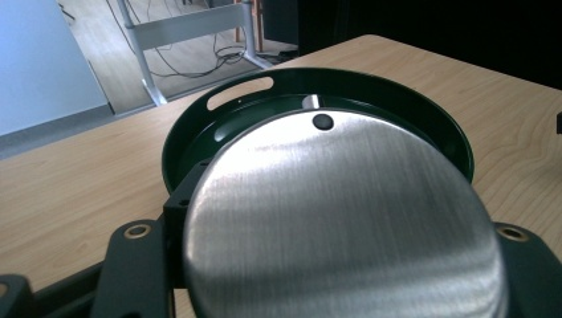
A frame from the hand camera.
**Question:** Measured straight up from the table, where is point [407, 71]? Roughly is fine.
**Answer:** It's 0 millimeters up.

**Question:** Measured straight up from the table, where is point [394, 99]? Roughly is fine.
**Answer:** Its height is 27 millimeters.

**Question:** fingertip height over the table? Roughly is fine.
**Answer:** I'd estimate 143 millimeters.

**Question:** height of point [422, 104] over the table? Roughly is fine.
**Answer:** It's 40 millimeters up.

